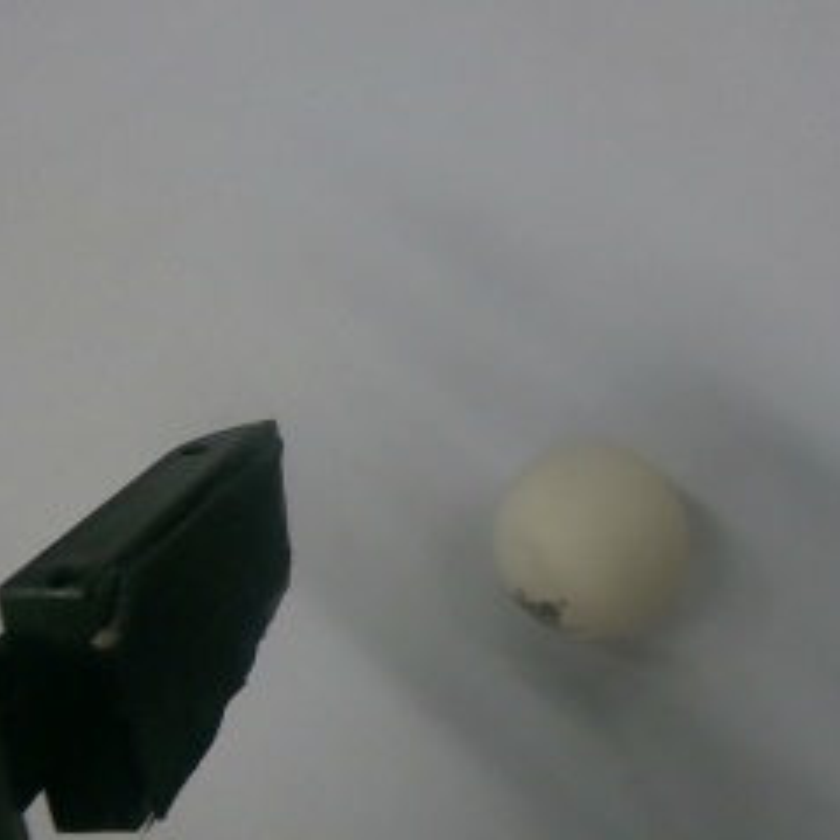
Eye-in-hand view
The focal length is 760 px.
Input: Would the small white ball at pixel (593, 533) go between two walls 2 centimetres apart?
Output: no
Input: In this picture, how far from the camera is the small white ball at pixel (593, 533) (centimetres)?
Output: 14
